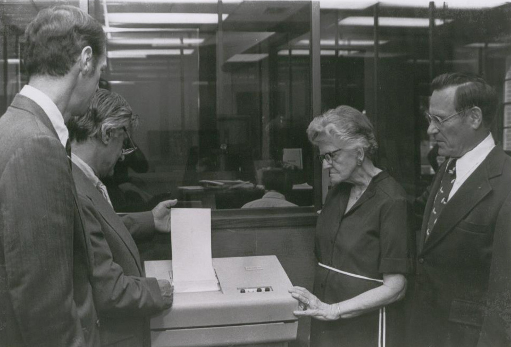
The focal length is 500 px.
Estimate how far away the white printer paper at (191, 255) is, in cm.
184.4
